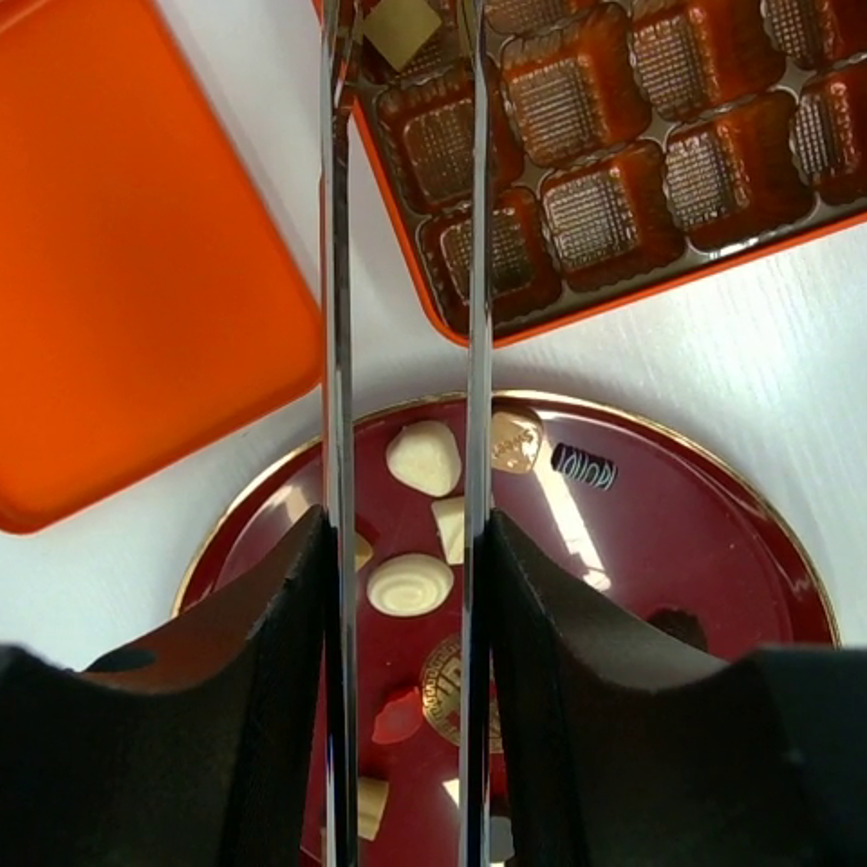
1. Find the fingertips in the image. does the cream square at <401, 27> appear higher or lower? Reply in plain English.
In the image, the cream square at <401, 27> appears higher than the fingertips.
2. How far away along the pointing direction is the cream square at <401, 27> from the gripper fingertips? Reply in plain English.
Only counting the approach direction, the cream square at <401, 27> is forward of the fingertip plane by 19.1cm.
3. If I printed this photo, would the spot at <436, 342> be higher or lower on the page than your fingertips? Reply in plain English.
The spot at <436, 342> is higher in the photo.
